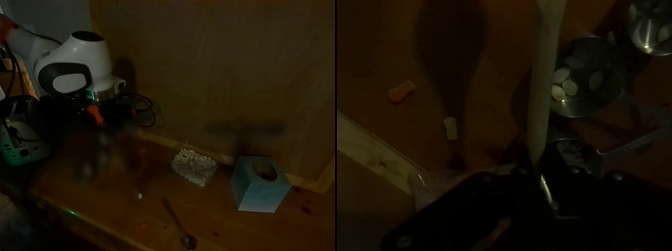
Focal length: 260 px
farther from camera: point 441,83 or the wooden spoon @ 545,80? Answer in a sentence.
Point 441,83 is the more distant one.
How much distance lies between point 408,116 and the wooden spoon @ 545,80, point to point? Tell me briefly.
Roughly 182mm in a straight line.
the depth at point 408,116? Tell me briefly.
263mm.
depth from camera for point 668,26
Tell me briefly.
Looks like 225mm.
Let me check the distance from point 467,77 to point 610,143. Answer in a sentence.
That's roughly 169mm.
